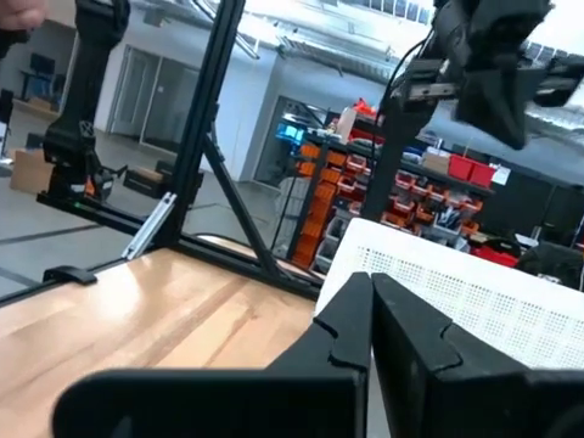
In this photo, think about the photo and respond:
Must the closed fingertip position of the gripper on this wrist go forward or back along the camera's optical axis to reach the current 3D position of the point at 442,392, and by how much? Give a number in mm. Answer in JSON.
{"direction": "back", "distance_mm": 56}

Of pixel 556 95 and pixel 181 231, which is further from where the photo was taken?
pixel 181 231

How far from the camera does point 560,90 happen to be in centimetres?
37.9

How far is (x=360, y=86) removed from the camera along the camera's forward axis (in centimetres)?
466.5

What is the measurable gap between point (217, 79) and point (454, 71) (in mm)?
490

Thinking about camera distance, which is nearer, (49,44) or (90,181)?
(90,181)

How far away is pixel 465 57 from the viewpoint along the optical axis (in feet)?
1.218

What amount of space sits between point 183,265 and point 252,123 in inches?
172.93

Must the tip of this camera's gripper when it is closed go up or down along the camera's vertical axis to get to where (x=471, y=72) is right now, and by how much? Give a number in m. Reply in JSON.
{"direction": "up", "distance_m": 0.161}

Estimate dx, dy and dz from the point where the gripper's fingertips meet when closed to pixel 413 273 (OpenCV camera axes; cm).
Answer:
(10.4, 3.7, 28.8)

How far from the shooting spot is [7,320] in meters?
0.443

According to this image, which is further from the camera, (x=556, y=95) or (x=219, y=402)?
(x=556, y=95)

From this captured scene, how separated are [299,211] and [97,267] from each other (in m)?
2.110

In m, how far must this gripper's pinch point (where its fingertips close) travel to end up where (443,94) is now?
0.341

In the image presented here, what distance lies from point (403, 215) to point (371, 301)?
98.08 inches

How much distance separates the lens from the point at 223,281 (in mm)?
720

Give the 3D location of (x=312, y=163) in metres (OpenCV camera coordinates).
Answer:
(0.144, -0.379, 2.701)

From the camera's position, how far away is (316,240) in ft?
8.745

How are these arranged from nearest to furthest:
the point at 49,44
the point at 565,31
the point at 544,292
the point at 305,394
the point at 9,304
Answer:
the point at 305,394, the point at 544,292, the point at 9,304, the point at 565,31, the point at 49,44

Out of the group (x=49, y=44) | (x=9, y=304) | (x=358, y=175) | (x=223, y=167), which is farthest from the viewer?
(x=49, y=44)

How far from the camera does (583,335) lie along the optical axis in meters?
0.367

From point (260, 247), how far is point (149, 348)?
34.1 centimetres

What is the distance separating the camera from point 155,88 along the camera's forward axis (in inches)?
200.19

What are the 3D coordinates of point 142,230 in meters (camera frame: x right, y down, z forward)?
(-0.262, 0.020, 0.726)

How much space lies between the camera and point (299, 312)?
2.248 feet

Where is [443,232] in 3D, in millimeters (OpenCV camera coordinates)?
(942, 86, 2366)

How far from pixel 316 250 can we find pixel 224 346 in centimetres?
215.9
